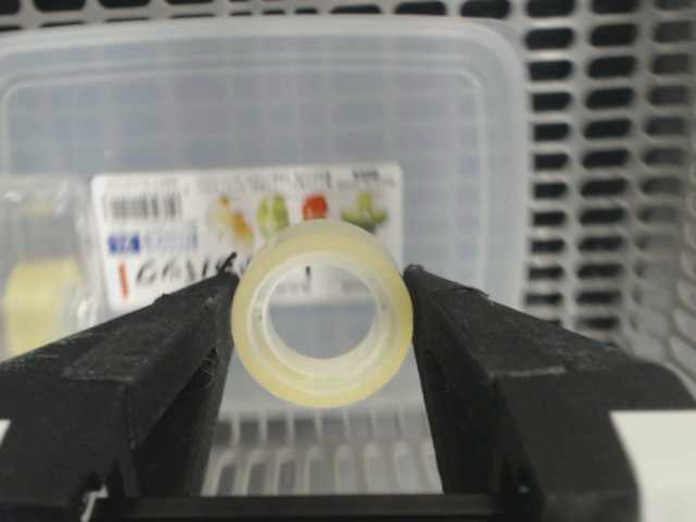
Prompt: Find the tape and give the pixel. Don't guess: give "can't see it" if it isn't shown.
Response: x=321, y=314

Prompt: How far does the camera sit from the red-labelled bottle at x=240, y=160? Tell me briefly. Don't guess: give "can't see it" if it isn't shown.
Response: can't see it

